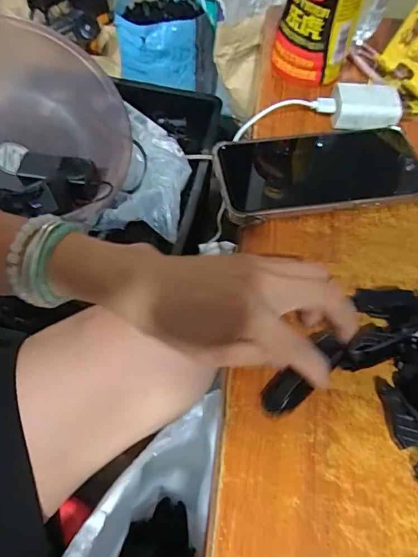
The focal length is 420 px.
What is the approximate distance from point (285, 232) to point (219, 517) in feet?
0.692

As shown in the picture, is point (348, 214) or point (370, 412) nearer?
point (370, 412)

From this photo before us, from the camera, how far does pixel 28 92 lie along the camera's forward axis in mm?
847

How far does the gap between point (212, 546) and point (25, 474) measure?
0.202 meters

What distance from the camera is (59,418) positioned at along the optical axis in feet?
1.006

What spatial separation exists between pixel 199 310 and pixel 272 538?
0.430 ft

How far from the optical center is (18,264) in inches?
10.61

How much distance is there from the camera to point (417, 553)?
222mm

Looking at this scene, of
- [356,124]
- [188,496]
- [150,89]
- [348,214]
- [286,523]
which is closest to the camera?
[286,523]

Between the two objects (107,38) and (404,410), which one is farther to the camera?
(107,38)

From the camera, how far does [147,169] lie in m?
0.774

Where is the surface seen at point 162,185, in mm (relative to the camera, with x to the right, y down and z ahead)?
(-80, -152, 733)

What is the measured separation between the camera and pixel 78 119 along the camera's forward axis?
0.836 m

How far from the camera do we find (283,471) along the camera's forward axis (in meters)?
0.240

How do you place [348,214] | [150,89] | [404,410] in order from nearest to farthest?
[404,410], [348,214], [150,89]

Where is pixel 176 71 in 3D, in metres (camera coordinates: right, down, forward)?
(-0.068, -0.409, 0.902)

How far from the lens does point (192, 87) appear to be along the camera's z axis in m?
0.929

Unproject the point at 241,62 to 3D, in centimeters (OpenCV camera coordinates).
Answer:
(3.9, -26.7, 56.9)

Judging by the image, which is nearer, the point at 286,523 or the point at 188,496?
the point at 286,523

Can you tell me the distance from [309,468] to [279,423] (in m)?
0.031

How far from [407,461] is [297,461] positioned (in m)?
0.066

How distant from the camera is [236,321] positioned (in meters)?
0.229

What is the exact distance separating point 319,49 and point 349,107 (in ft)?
0.197
